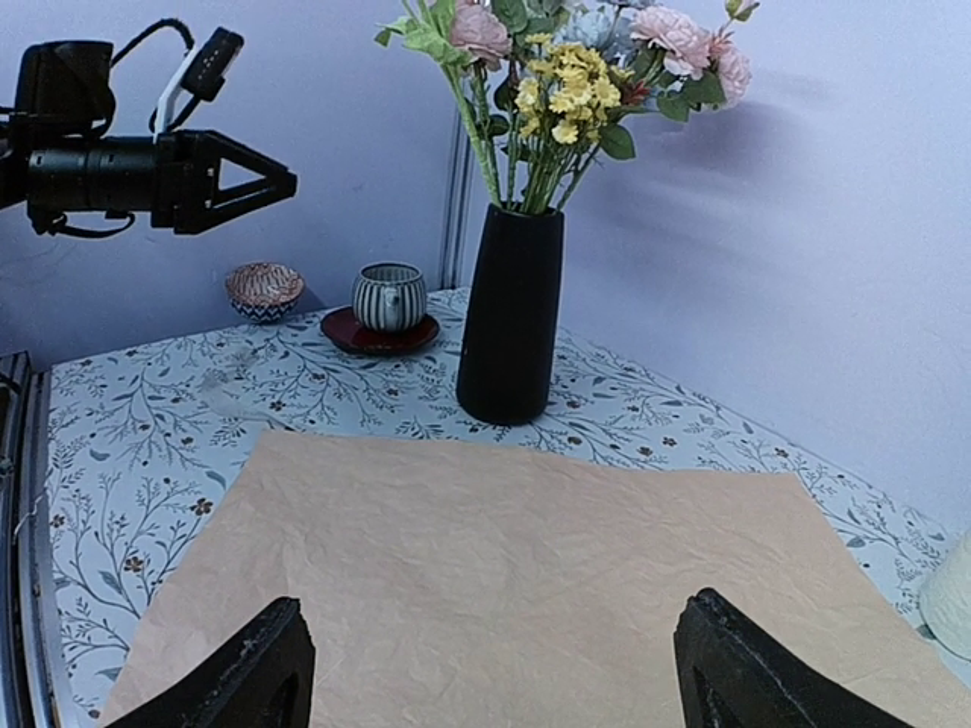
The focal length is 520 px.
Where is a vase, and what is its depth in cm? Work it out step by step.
Location: (513, 302)
Endpoints: (497, 424), (527, 215)
Size in the image = √((527 - 497)² + (424 - 215)²) = 211 px
Real size ≈ 20.8 cm
Distance from the camera = focal length × real size / size in the image = 520 × 20.8 / 211 = 51.3 cm
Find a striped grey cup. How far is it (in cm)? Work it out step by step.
Location: (389, 288)
Endpoints: (354, 298), (425, 298)
Size in the image = 425 - 354 = 71 px
Real size ≈ 9.3 cm
Distance from the camera = focal length × real size / size in the image = 520 × 9.3 / 71 = 68.1 cm
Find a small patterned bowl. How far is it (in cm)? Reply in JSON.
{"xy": [264, 288], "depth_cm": 73.3}
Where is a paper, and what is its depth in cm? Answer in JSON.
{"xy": [483, 587], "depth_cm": 32.6}
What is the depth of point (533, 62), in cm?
37.0
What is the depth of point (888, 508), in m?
0.431
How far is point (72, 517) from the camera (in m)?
0.303
